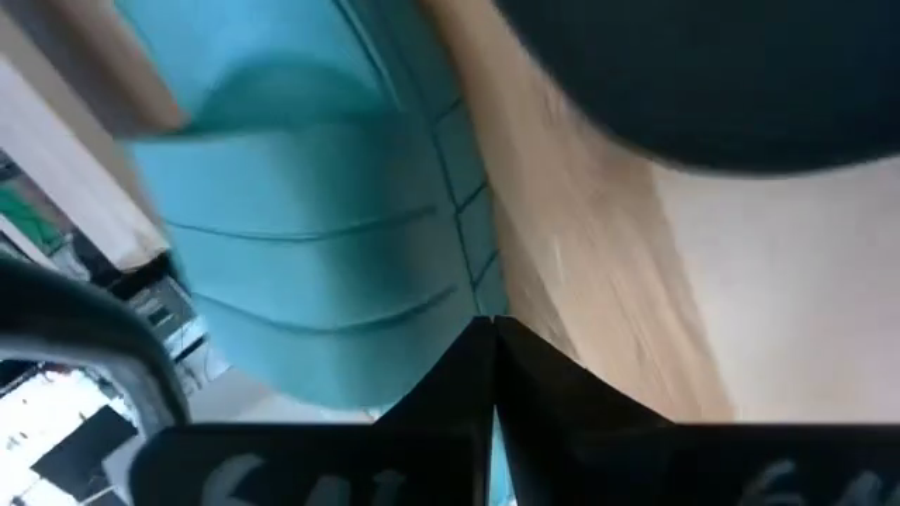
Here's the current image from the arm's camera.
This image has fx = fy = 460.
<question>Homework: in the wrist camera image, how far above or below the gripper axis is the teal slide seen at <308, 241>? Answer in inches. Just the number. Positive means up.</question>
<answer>+0.9</answer>
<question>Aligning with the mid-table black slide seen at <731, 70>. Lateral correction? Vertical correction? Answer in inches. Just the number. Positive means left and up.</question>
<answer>-1.4, +2.3</answer>
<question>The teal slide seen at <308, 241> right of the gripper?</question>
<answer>No.</answer>
